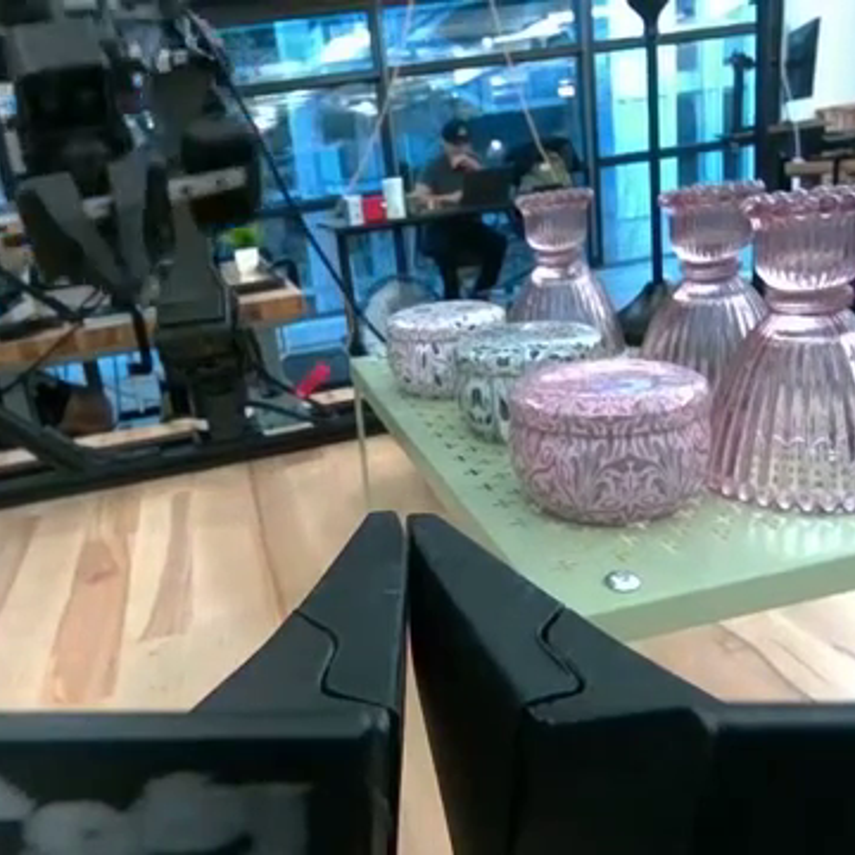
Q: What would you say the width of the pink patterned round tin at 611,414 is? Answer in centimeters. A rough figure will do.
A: Close to 6 cm.
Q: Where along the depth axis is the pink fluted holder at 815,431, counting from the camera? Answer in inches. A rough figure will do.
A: About 9 in from the camera.
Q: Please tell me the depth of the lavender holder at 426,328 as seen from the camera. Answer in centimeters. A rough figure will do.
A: It's roughly 40 cm from the lens.
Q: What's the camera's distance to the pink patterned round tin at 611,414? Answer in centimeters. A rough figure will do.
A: Estimated at 23 cm.
